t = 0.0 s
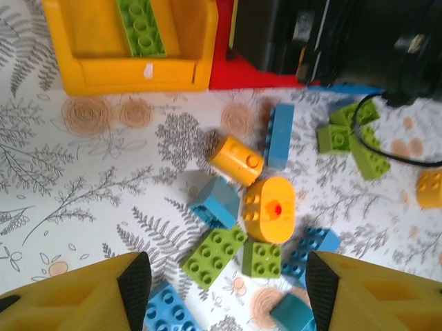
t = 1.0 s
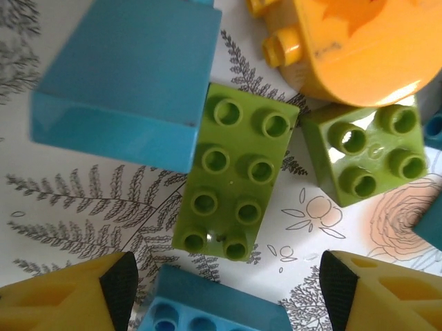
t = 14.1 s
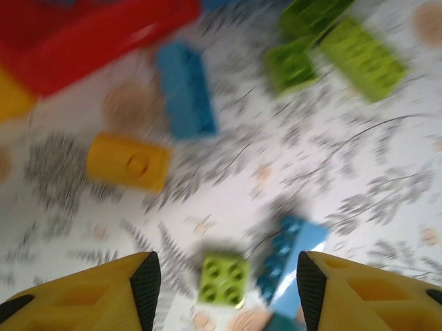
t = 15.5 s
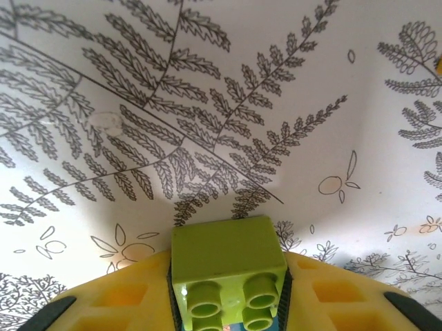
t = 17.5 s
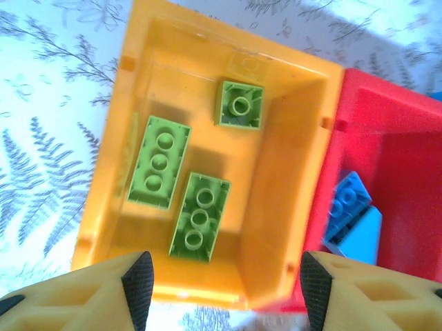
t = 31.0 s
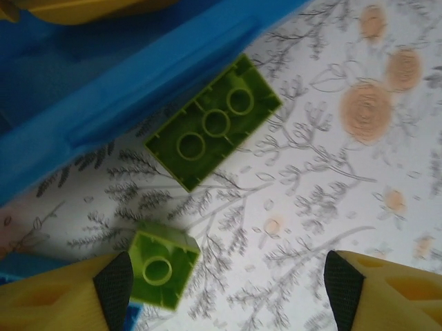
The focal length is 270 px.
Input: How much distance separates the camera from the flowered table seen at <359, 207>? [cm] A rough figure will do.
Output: 18 centimeters
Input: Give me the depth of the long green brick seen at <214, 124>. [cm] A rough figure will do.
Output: 13 centimeters
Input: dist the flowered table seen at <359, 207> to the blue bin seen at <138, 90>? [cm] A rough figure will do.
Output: 16 centimeters
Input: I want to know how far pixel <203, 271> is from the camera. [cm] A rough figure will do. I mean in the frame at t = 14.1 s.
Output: 18 centimeters
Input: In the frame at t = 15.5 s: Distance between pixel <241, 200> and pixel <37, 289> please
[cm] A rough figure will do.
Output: 8 centimeters
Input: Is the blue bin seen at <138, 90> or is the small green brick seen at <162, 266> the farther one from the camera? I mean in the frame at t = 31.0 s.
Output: the small green brick
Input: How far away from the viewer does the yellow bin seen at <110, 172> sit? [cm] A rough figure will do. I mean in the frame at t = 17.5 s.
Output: 13 centimeters
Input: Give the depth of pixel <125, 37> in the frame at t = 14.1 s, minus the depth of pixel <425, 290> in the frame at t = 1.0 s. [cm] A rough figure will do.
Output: 10 centimeters
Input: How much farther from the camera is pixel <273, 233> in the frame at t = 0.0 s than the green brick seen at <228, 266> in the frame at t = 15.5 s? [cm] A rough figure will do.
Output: 17 centimeters
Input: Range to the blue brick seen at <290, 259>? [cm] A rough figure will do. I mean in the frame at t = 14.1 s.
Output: 17 centimeters
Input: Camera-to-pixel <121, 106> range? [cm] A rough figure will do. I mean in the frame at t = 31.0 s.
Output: 8 centimeters
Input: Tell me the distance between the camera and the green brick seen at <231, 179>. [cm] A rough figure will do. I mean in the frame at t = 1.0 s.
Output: 10 centimeters
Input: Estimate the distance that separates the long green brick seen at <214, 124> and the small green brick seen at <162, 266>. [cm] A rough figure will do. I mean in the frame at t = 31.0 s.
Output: 7 centimeters
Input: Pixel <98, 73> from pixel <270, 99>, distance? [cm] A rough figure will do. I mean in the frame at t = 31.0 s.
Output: 8 centimeters
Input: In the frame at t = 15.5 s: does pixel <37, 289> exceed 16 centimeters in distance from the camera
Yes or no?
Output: no
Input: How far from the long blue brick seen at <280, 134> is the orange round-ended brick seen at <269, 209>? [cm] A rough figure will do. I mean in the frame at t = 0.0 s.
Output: 8 centimeters
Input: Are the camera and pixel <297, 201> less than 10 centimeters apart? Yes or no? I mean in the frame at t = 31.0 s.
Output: no
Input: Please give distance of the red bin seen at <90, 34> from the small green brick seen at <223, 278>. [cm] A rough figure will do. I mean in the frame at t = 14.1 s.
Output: 18 centimeters
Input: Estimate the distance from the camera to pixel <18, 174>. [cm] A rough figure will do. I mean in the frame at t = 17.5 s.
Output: 19 centimeters
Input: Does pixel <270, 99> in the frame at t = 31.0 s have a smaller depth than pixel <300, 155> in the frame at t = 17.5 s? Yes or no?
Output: yes
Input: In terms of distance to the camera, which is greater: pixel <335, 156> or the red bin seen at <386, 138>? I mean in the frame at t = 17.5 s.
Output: the red bin seen at <386, 138>
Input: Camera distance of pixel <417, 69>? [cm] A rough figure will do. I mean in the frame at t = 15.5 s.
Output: 7 centimeters
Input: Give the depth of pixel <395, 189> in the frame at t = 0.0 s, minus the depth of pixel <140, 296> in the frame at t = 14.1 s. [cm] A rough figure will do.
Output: 29 centimeters
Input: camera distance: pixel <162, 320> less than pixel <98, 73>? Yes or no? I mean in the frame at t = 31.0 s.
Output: no
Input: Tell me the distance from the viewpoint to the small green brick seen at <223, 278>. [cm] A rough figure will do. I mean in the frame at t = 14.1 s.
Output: 18 centimeters
